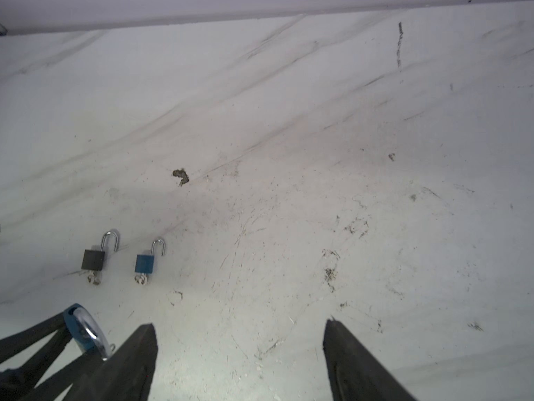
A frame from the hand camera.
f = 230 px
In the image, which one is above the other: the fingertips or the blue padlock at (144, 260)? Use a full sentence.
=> The blue padlock at (144, 260) appears above the fingertips in the image.
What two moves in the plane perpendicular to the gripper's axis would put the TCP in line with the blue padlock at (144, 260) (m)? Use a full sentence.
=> To center the blue padlock at (144, 260) on the tool axis, the gripper moves 0.133m left and 0.141m down.
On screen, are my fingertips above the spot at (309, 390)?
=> Yes.
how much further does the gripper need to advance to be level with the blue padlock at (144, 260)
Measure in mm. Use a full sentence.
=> The forward offset of the blue padlock at (144, 260) from the gripper's fingertips along the tool axis is 211mm.
